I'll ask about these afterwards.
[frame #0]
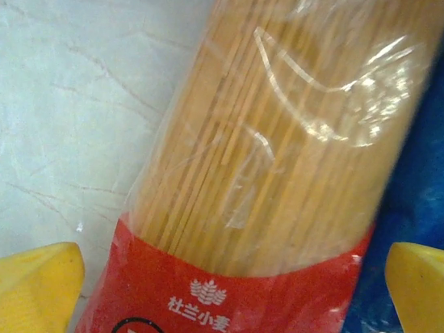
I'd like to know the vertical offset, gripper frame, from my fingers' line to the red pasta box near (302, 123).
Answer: up: 3.5cm
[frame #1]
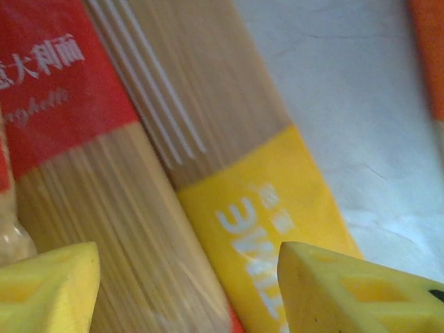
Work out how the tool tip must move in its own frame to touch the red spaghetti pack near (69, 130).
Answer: left: 4.4cm; up: 2.3cm; forward: 4.0cm
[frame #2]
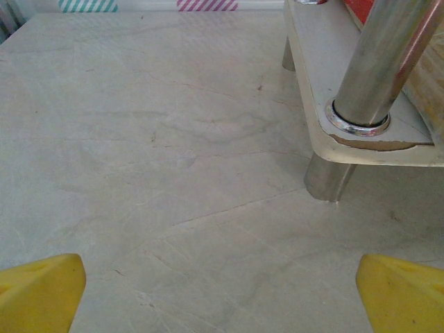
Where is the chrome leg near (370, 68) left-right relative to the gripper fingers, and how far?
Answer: right: 6.2cm
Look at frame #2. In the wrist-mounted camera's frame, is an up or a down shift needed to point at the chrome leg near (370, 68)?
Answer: up
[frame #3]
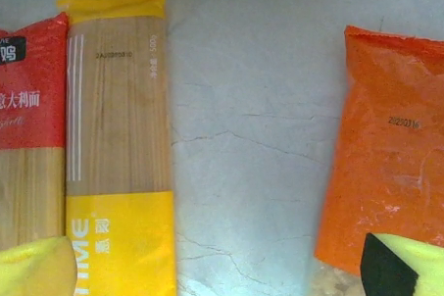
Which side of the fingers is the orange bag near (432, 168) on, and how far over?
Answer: right: 11.7cm
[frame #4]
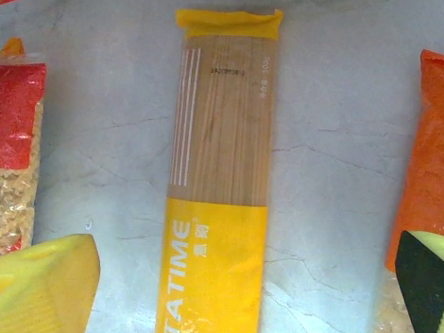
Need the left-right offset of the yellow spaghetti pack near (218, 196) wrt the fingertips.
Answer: left: 1.9cm
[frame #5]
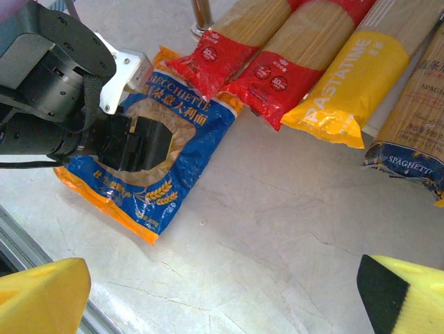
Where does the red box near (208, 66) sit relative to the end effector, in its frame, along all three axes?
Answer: left: 1.6cm; up: 3.6cm; forward: 28.7cm
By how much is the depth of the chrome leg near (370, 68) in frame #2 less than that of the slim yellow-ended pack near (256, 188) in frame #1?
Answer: 3.0cm
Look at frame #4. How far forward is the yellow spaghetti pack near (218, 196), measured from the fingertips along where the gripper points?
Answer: approx. 15.4cm
